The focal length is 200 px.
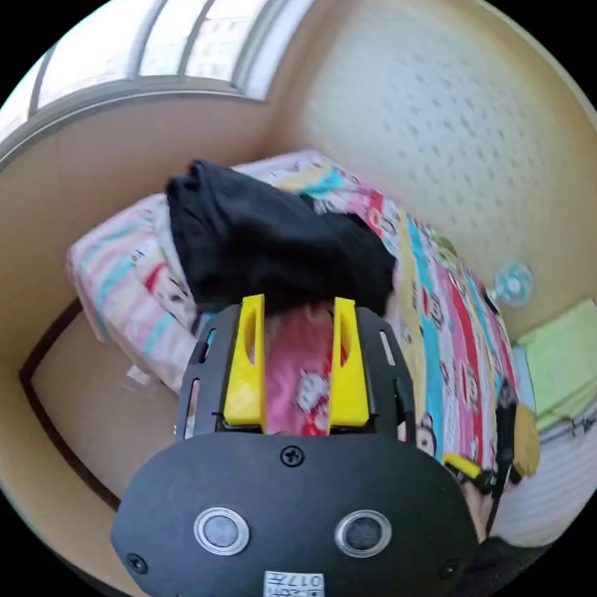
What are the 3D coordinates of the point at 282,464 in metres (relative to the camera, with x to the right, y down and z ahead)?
(-0.005, 0.046, 0.043)

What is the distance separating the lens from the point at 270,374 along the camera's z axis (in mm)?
318

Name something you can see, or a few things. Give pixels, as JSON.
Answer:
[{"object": "cartoon-print bedspread", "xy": [446, 323]}, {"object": "window", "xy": [172, 36]}]

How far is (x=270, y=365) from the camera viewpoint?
328 millimetres

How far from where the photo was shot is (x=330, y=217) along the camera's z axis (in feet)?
1.419

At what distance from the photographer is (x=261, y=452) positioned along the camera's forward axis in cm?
4.5

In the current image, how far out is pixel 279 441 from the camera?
0.048 meters

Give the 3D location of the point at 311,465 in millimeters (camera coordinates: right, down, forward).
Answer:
(3, 46, 43)

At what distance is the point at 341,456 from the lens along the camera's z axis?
1.74 inches

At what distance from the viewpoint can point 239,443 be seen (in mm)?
47

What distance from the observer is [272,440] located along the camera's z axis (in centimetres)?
4.9
